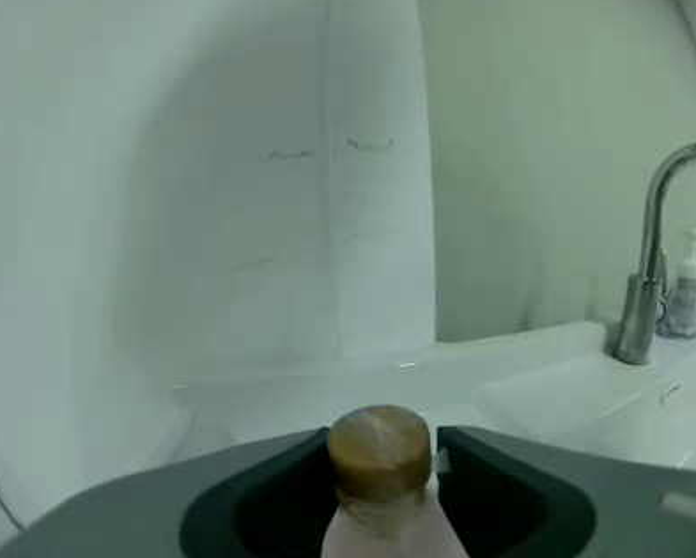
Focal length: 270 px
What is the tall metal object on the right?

It is a chrome faucet.

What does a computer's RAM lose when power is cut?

Its stored data

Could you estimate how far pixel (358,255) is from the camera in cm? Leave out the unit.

23.9

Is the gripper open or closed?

It is closed around an object.

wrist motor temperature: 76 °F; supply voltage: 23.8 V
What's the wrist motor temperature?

76 °F

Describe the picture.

A dark gripper holds a pale bottle with a brownish-gold cap in front of a white sink with a chrome faucet.

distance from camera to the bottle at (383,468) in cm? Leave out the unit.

6.9

